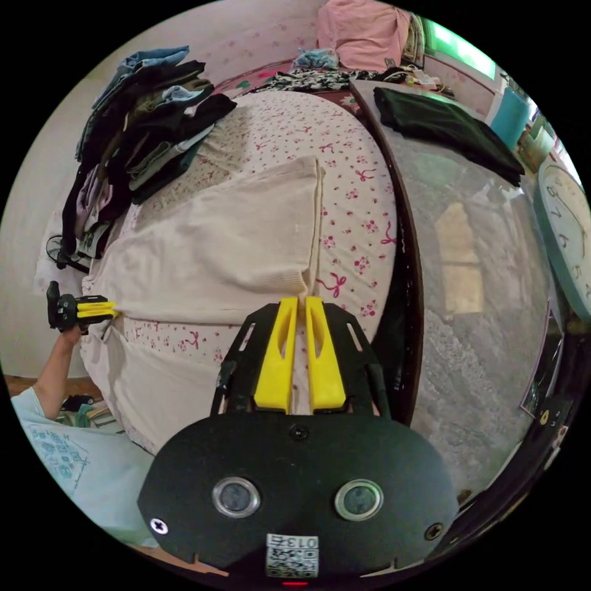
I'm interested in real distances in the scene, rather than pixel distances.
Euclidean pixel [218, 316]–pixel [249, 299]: 47 mm
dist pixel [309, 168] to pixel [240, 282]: 176 mm
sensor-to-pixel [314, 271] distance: 173 mm
